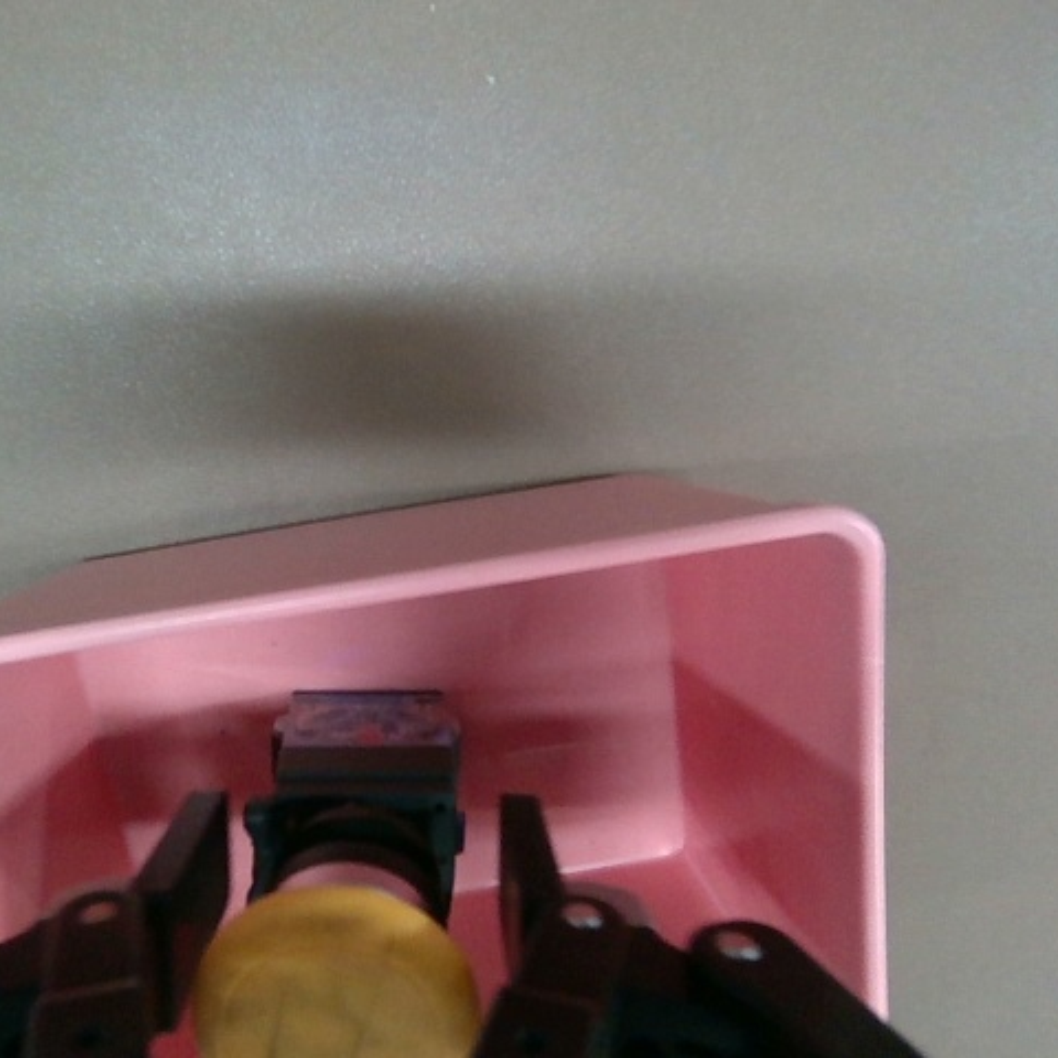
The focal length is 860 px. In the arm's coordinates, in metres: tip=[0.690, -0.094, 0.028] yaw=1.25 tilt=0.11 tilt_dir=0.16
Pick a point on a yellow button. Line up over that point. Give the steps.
Yellow button: at (342, 984)
Spot straight below the gripper: (368, 764)
Error right in the picture ≈ -0.003 m
Error up in the picture ≈ 0.015 m (measured parallel to the ground, though from here the point appears below the landing spot)
Picture right, in the arm's axes = (cos(yaw), sin(yaw)) = (cos(1.25), sin(1.25)) = (0.315, 0.949)
Picture up, in the arm's axes = (-sin(yaw), cos(yaw)) = (-0.949, 0.315)
Move = error right * picture right + error up * picture up = -0.003 * (0.315, 0.949) + 0.015 * (-0.949, 0.315) = (-0.015, 0.002) m
Target = tip + move = (0.690, -0.094) + (-0.015, 0.002) = (0.675, -0.092) m
Length of the move = sqrt((-0.015)^2 + 0.002^2) = 0.015 m
Lined up before moving (within 0.02 m)? 0.015 < 0.02, so yes
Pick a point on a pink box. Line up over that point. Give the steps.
Pink box: at (706, 640)
Spot straight below the gripper: (368, 764)
Error right in the picture ≈ 0.069 m
Error up in the picture ≈ 0.033 m
Picture right, in the arm's axes = (cos(yaw), sin(yaw)) = (cos(1.25), sin(1.25)) = (0.315, 0.949)
Picture up, in the arm's axes = (-sin(yaw), cos(yaw)) = (-0.949, 0.315)
Move = error right * picture right + error up * picture up = 0.069 * (0.315, 0.949) + 0.033 * (-0.949, 0.315) = (-0.010, 0.076) m
Target = tip + move = (0.690, -0.094) + (-0.010, 0.076) = (0.680, -0.018) m
Length of the move = sqrt((-0.010)^2 + 0.076^2) = 0.077 m
Lined up before moving (within 0.02 m)? 0.077 >= 0.02, so no
